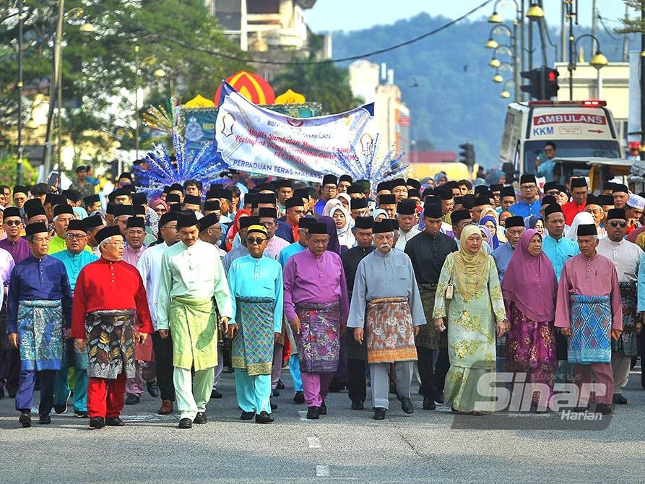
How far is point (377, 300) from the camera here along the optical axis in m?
13.0

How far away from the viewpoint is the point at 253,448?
36.0 ft

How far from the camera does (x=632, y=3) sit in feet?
64.0

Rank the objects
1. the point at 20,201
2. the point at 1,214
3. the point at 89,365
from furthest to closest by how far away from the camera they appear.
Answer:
the point at 20,201, the point at 1,214, the point at 89,365

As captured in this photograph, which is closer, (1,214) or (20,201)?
(1,214)

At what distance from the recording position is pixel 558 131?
107ft

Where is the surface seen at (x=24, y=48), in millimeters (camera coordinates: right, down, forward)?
(-11064, -7193, 56759)

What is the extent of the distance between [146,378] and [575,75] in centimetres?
4225

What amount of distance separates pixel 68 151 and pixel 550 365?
57.4 m

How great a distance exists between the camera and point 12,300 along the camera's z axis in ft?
40.9

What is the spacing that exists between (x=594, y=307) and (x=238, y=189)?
8.46 meters

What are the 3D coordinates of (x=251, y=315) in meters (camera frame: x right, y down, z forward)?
(-0.59, 0.61, 12.71)

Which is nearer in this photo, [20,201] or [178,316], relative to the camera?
[178,316]

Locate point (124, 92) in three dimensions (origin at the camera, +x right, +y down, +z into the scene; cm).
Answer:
(-944, -712, 7300)

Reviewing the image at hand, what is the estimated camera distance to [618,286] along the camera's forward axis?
1332 cm

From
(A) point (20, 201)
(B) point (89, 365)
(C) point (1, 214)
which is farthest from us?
(A) point (20, 201)

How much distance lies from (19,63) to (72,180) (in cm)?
1089

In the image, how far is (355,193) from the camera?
17857 mm

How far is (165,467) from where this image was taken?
10171 mm

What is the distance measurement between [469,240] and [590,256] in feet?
3.63

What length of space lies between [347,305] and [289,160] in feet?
29.6

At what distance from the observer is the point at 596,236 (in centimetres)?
1324

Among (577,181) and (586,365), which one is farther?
(577,181)
